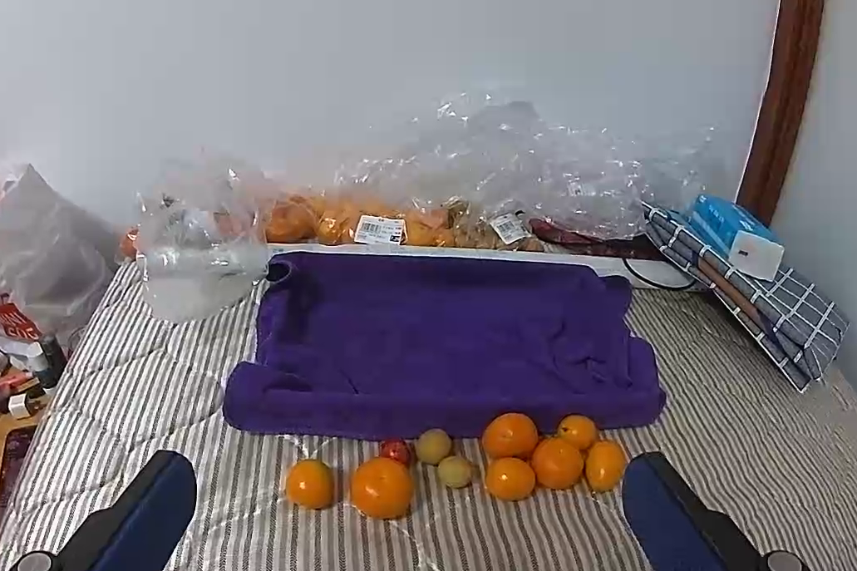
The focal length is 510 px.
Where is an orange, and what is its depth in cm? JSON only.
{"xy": [379, 484], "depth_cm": 31.7}
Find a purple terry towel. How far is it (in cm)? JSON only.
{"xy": [370, 346], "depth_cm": 46.6}
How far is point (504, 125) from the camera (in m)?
0.64
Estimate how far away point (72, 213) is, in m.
0.63
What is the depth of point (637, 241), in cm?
61.8
